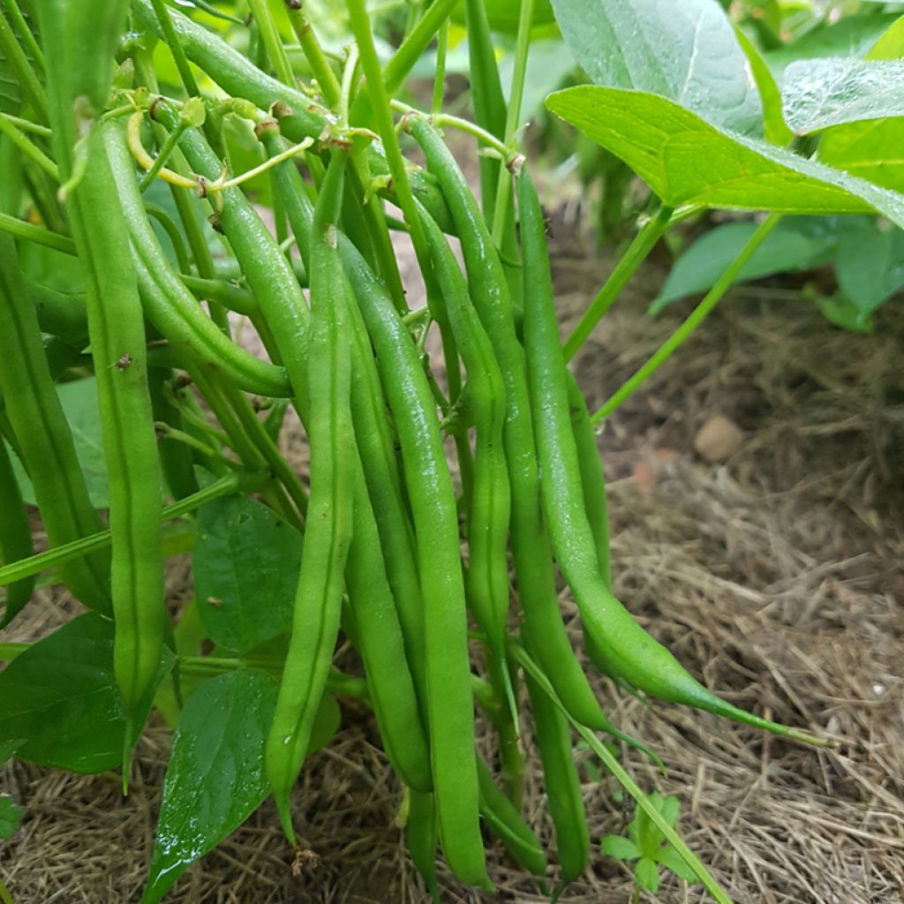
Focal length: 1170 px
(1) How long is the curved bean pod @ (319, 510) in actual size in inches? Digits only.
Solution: 5.3
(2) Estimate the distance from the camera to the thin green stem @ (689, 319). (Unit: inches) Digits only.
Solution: 11.5
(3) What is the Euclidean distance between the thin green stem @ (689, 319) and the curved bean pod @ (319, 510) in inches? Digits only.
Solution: 4.6
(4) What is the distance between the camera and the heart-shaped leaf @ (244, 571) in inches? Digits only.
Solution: 10.6
